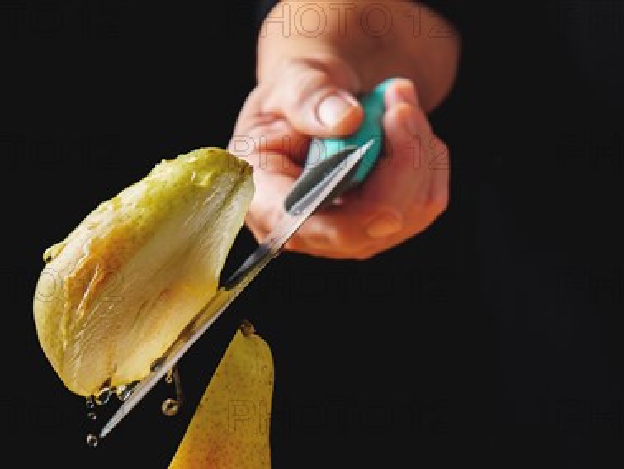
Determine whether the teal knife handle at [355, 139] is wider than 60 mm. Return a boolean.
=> false
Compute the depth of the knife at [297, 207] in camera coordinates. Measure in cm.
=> ~75.5 cm
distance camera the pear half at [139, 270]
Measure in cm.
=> ~71.6 cm
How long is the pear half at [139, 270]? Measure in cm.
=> ~9.1 cm
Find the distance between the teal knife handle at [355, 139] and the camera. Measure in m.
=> ~0.866 m
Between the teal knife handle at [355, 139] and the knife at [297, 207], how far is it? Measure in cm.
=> ~11.7 cm
